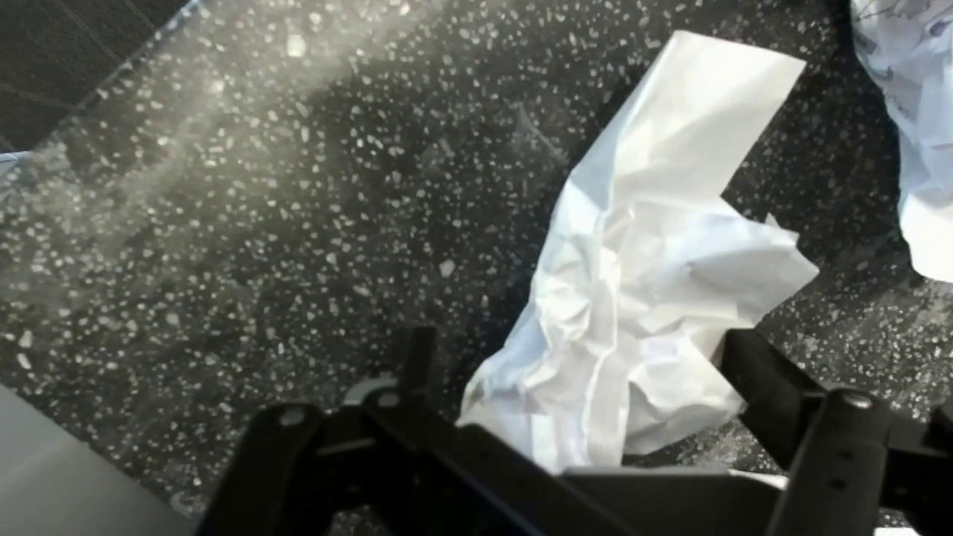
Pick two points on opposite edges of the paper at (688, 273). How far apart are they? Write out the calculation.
Physical size ≈ 6.6 cm
Opposite edges: (557, 202), (764, 314)
Size in the image = √((764 - 557)² + (314 - 202)²) = 235 px
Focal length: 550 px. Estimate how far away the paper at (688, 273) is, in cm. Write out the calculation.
Distance = focal length × physical size / size in the image = 550 × 6.6 / 235 = 15.4 cm
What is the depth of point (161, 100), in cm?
14.1
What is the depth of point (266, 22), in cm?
14.0
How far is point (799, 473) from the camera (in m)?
0.088
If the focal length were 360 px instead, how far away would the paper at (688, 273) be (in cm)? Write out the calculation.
Distance = focal length × physical size / size in the image = 360 × 6.6 / 235 = 10.1 cm
